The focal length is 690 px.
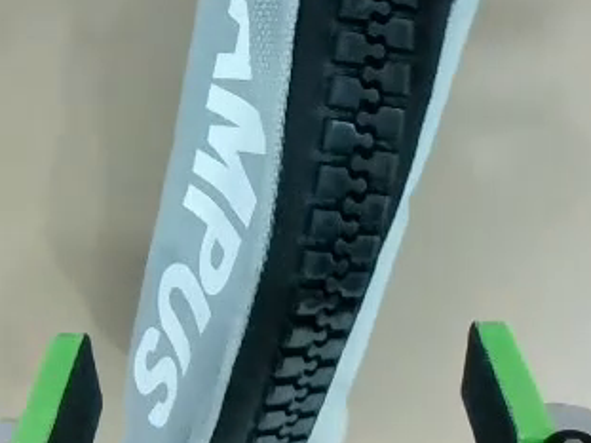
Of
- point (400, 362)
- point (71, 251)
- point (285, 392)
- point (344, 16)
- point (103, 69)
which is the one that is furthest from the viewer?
point (400, 362)

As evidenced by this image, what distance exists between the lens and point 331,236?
12.9cm

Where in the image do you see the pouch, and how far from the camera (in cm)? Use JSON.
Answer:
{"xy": [306, 173], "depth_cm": 12.6}

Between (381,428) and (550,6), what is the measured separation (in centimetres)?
17.2

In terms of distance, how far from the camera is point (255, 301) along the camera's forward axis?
0.137 meters

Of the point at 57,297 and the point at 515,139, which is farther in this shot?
the point at 57,297

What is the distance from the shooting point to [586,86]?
0.210 metres

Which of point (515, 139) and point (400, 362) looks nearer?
point (515, 139)

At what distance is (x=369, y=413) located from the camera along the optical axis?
267 millimetres

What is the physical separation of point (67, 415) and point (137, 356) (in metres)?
0.116

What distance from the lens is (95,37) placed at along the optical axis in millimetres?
203

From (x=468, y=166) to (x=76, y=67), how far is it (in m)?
0.131

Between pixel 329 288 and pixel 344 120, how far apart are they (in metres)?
0.033

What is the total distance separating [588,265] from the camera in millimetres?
239

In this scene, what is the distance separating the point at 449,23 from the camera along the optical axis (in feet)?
0.397

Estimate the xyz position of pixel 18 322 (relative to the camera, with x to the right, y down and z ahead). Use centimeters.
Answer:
(-10.6, 4.0, 24.9)

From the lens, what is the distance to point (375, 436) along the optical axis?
0.273m

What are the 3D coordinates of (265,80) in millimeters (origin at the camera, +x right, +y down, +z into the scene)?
(-6, -26, 125)
